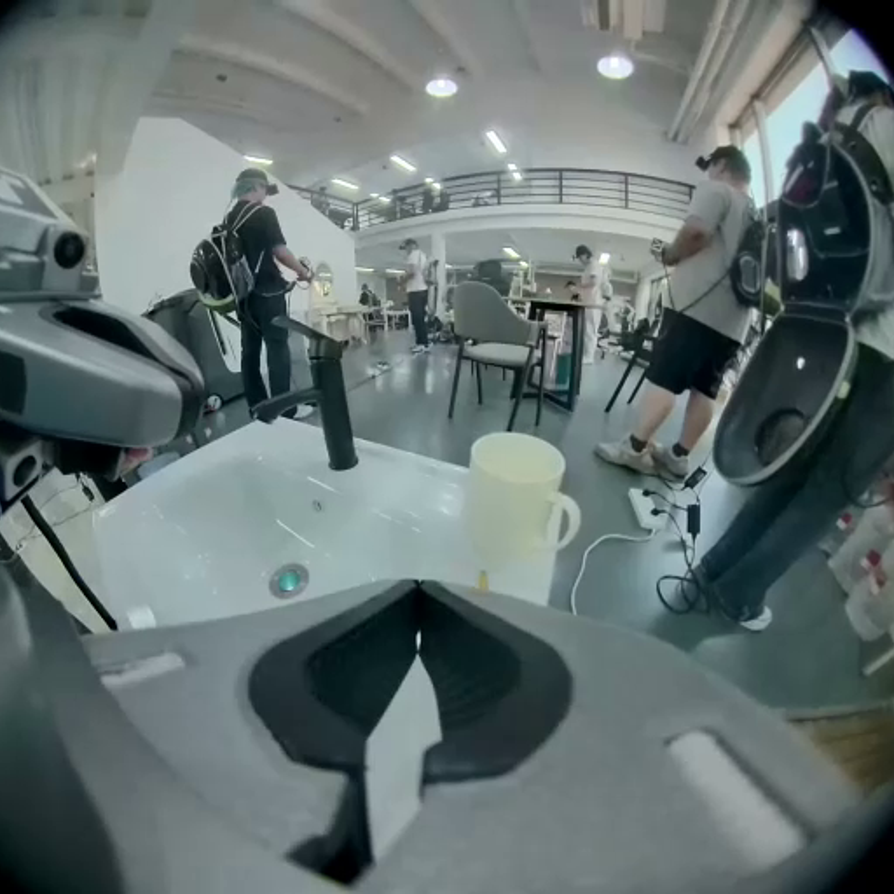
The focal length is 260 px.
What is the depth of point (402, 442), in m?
1.46
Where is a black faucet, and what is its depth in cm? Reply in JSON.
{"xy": [327, 383], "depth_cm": 31.0}
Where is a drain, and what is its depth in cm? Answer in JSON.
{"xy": [288, 582], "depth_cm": 32.2}
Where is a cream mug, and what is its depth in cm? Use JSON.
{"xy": [514, 498], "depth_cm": 20.0}
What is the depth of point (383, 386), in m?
2.37
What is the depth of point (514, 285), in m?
1.56
